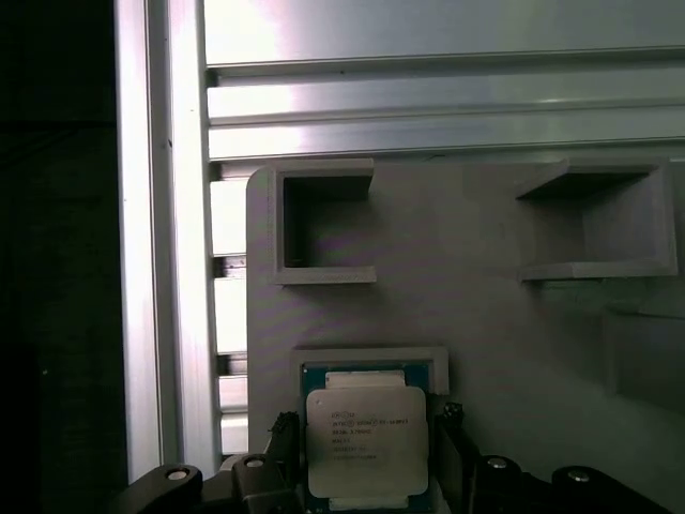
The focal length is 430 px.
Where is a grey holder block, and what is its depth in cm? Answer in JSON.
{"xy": [610, 209], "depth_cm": 15.1}
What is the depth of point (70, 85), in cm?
100.8
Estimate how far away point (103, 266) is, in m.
0.997
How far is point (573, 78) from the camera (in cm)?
17.9
